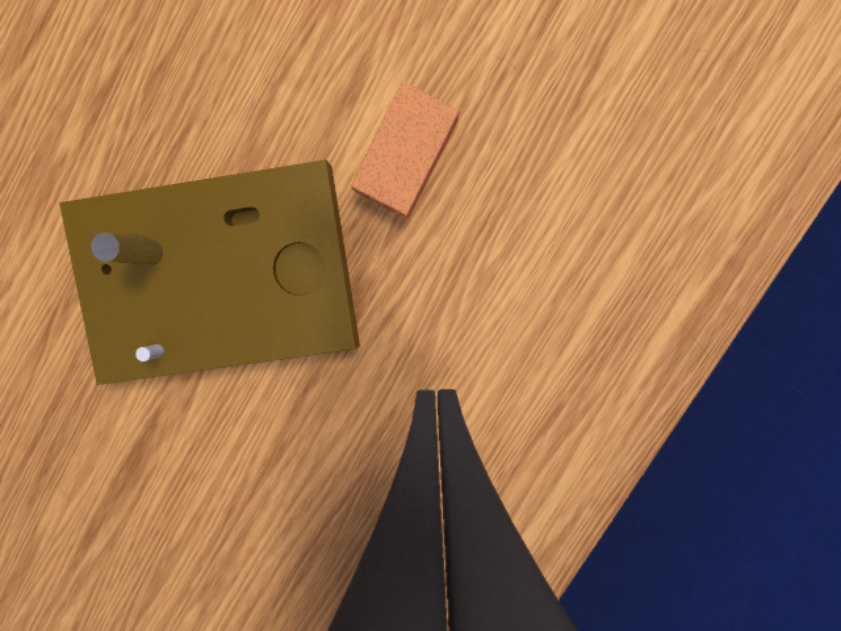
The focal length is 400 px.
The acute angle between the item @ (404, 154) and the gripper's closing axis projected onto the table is 61°.
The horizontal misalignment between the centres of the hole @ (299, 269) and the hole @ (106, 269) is 0.142m.
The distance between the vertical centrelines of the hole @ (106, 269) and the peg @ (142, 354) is 0.069m.
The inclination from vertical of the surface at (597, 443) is 90°.
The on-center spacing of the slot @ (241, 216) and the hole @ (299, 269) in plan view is 0.055m.
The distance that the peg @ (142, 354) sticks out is 0.015m.
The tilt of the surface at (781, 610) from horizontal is 90°.
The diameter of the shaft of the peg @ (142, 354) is 0.010m.
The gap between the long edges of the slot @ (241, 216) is 0.011m.
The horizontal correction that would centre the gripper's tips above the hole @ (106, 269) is 0.245m.
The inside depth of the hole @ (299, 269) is 0.005m.
